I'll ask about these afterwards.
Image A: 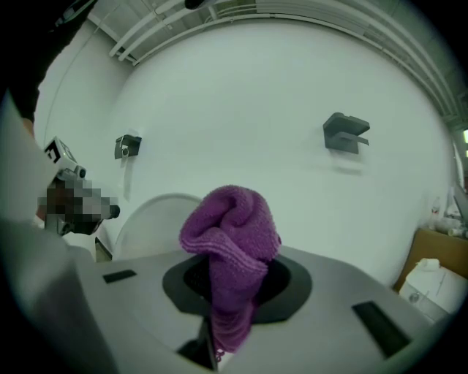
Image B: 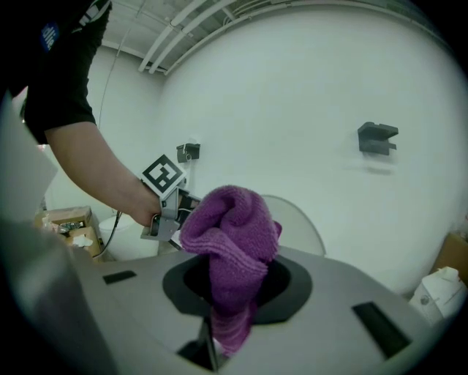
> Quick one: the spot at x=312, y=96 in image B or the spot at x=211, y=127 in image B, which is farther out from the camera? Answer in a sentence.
Of the two, the spot at x=211, y=127 in image B and the spot at x=312, y=96 in image B, the farther is the spot at x=211, y=127 in image B.
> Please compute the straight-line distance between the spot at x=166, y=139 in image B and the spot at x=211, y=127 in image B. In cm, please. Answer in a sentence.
Going straight from the spot at x=166, y=139 in image B to the spot at x=211, y=127 in image B covers 71.1 centimetres.
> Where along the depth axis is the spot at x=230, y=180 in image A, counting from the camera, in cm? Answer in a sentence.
The distance between the lens and the spot at x=230, y=180 in image A is 40.5 centimetres.
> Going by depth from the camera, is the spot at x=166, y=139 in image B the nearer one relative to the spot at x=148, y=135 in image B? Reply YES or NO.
YES
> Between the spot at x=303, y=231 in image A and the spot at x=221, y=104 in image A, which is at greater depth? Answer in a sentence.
Depth comparison of the spot at x=303, y=231 in image A and the spot at x=221, y=104 in image A: the farther is the spot at x=221, y=104 in image A.
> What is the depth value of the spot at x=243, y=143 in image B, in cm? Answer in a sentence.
The spot at x=243, y=143 in image B appears at a camera distance of 60.5 centimetres.
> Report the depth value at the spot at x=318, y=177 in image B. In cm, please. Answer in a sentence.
Seen from the camera, the spot at x=318, y=177 in image B lies at a depth of 42.6 centimetres.
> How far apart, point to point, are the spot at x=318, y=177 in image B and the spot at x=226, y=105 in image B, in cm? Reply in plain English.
Straight-line distance, the spot at x=318, y=177 in image B to the spot at x=226, y=105 in image B: 70.1 centimetres.
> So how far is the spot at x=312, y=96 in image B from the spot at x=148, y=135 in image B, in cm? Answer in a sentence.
Taking depth into account, the spot at x=312, y=96 in image B and the spot at x=148, y=135 in image B are 185.7 centimetres apart.
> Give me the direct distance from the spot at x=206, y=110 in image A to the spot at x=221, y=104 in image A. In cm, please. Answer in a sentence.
From the spot at x=206, y=110 in image A to the spot at x=221, y=104 in image A it is 7.4 centimetres.
